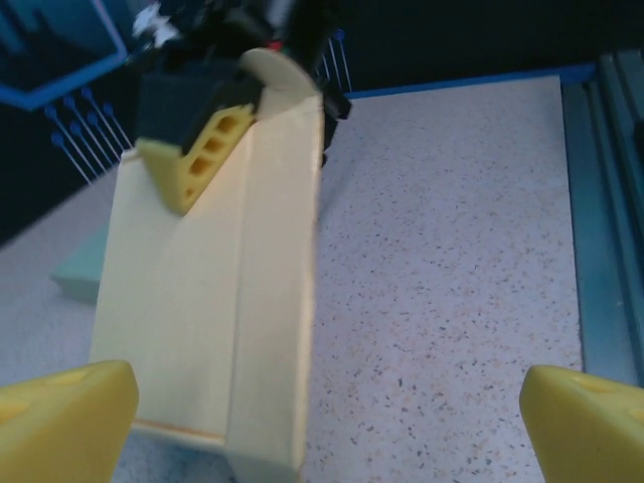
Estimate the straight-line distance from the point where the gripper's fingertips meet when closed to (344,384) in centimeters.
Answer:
16.9

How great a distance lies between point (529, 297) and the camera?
0.263 meters

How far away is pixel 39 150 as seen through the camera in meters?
0.601

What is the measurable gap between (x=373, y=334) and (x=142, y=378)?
0.152 meters

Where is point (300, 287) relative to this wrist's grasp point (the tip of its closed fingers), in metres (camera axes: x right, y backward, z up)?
(-0.010, -0.060, 0.016)

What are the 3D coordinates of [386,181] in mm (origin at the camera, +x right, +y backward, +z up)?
(70, -423, 64)

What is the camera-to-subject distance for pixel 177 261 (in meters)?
0.191

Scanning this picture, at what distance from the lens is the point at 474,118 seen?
1.579 feet

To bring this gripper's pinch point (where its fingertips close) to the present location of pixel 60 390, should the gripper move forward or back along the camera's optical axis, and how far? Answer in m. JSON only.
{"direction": "back", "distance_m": 0.018}

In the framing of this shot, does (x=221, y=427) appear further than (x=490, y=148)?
No

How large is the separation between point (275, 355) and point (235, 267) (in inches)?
1.73

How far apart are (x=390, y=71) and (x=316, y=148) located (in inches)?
21.73

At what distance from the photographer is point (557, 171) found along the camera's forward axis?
35.7 cm

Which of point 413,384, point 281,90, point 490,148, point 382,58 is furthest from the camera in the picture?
point 382,58

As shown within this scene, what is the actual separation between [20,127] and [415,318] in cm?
63.6

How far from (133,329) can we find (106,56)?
26.75 inches

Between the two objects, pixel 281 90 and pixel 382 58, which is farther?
pixel 382 58

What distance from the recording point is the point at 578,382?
78mm

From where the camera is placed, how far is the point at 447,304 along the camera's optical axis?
27.7 cm

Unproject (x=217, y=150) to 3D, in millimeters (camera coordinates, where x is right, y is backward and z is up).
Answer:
(-49, -185, 43)

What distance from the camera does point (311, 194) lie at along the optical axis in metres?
0.161

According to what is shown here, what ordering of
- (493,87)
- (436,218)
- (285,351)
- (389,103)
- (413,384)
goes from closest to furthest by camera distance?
(285,351) → (413,384) → (436,218) → (493,87) → (389,103)

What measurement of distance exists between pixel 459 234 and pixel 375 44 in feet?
1.429

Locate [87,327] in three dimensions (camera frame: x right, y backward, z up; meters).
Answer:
(-0.223, -0.368, -0.082)

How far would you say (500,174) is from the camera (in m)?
0.377

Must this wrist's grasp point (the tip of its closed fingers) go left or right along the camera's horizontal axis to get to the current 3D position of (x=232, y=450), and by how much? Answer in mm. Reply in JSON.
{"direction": "left", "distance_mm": 36}

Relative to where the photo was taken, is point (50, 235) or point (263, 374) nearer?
point (263, 374)
